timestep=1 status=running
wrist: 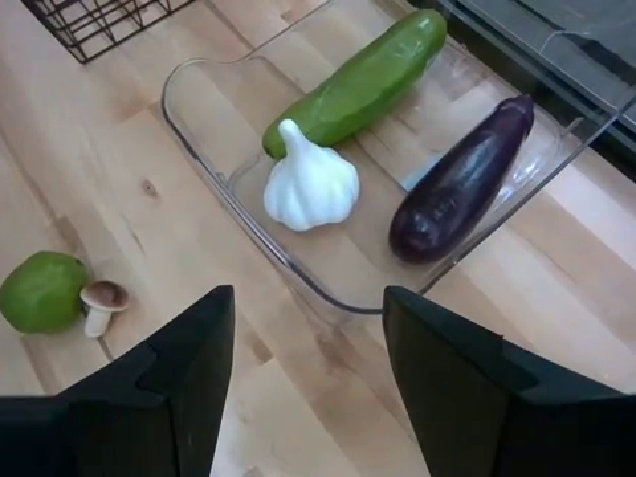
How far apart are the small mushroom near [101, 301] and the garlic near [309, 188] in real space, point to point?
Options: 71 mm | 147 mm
147 mm
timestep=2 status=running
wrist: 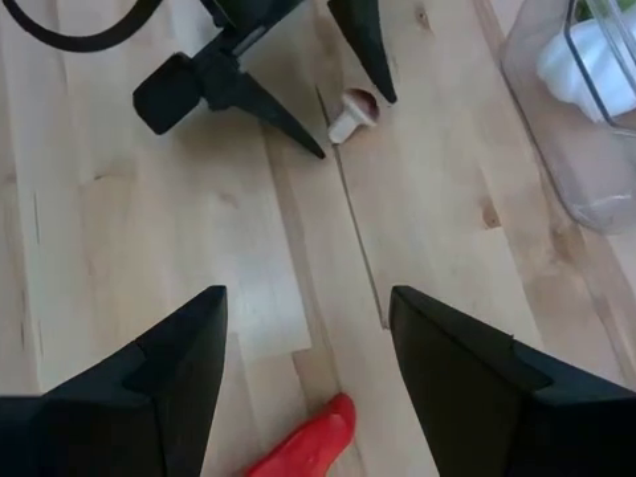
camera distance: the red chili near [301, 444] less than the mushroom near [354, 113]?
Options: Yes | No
Yes
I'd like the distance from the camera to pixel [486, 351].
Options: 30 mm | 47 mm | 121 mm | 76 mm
76 mm
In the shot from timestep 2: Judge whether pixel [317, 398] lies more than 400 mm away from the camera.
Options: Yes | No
No
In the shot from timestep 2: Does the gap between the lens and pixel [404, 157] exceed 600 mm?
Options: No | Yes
No
